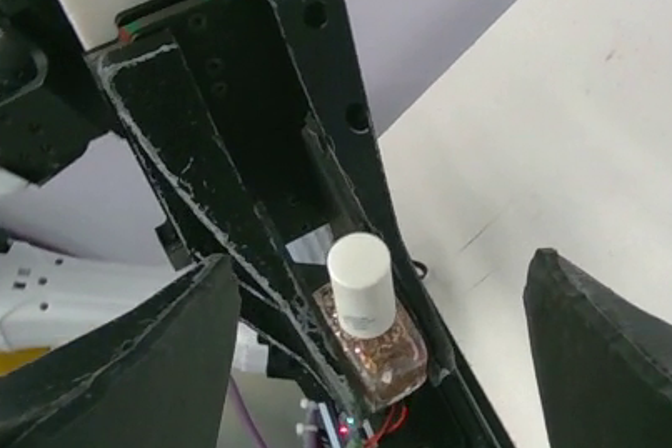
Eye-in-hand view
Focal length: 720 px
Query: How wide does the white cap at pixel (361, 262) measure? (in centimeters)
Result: 1.5 centimeters
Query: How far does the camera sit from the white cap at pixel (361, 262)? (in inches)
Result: 6.9 inches
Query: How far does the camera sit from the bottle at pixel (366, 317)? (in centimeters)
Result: 18.5 centimeters
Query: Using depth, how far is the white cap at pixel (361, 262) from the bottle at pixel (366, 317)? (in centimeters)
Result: 1.8 centimeters
